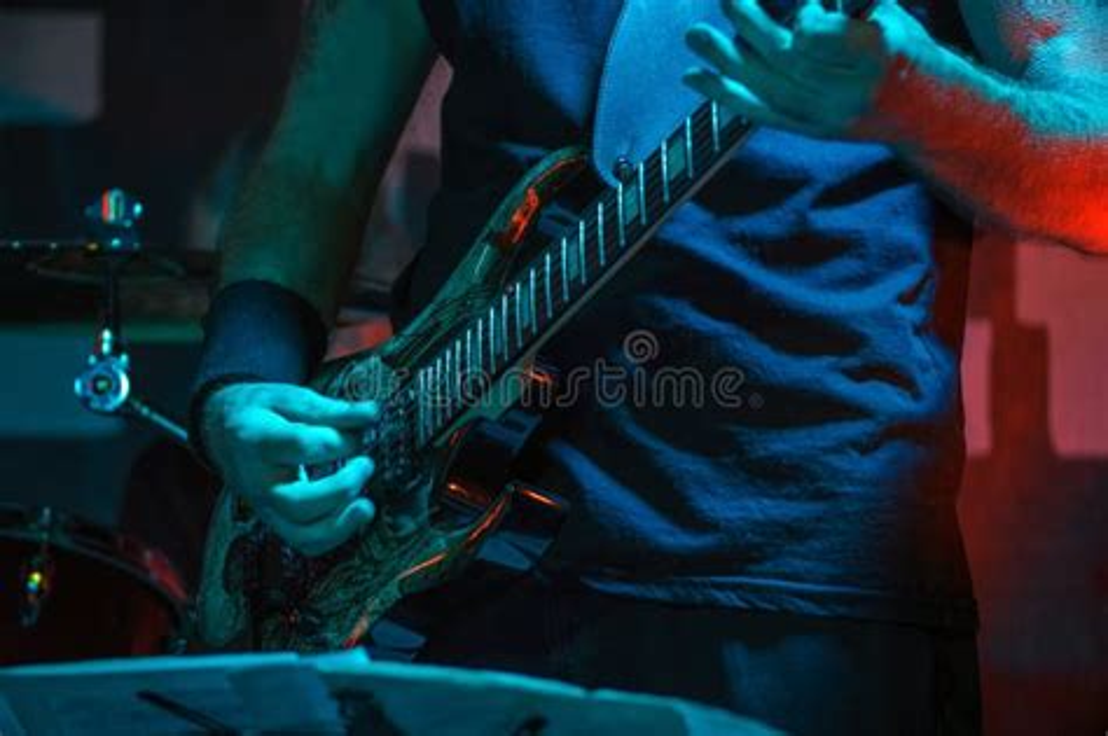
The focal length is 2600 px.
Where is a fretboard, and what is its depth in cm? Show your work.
Location: (571, 269)
Edge pixels: (417, 419), (732, 115)
Apparent size = √((732 - 417)² + (419 - 115)²) = 438 px
Physical size ≈ 28.4 cm
Depth = focal length × physical size / apparent size = 2600 × 28.4 / 438 = 168.6 cm
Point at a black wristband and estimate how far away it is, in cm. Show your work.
Location: (253, 344)
Edge pixels: (190, 442), (300, 297)
Apparent size = √((300 - 190)² + (442 - 297)²) = 182 px
Physical size ≈ 13.3 cm
Depth = focal length × physical size / apparent size = 2600 × 13.3 / 182 = 190.0 cm
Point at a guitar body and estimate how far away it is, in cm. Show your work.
Location: (403, 477)
Edge pixels: (272, 646), (585, 155)
Apparent size = √((585 - 272)² + (646 - 155)²) = 582 px
Physical size ≈ 40.2 cm
Depth = focal length × physical size / apparent size = 2600 × 40.2 / 582 = 179.6 cm
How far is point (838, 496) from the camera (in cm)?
160.1
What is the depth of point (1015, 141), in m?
1.482
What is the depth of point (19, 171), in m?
2.807
